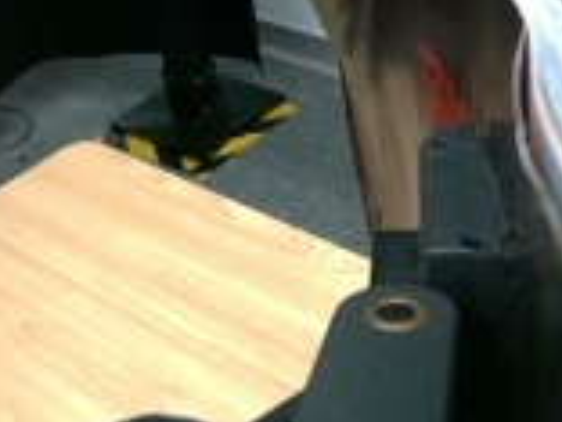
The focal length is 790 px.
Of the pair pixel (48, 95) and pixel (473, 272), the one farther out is pixel (48, 95).
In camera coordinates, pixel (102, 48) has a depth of 1.96 metres.
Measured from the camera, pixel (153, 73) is 2.08 metres away.
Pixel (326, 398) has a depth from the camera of 0.06 metres.
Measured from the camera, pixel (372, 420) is 0.06 metres away.
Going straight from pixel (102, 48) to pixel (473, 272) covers 1.97 metres.
